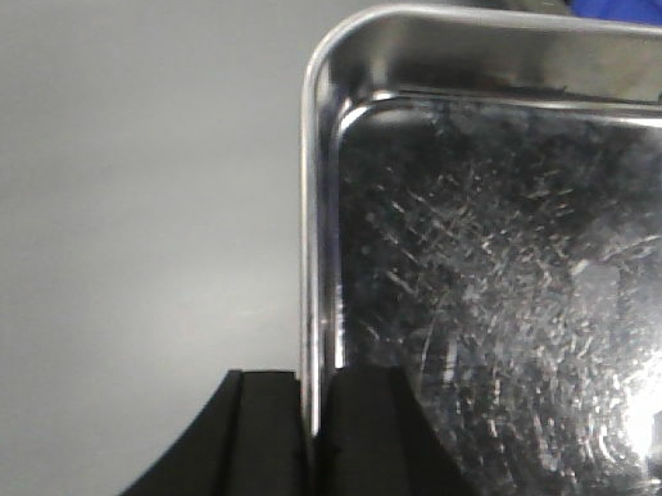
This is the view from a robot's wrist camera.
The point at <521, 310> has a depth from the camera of fifteen centimetres.
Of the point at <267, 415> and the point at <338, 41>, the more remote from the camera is the point at <338, 41>.
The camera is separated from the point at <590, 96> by seventeen centimetres.
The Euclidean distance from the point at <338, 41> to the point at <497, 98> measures four centimetres.
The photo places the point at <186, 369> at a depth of one hundred twenty-one centimetres.
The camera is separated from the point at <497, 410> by fourteen centimetres.
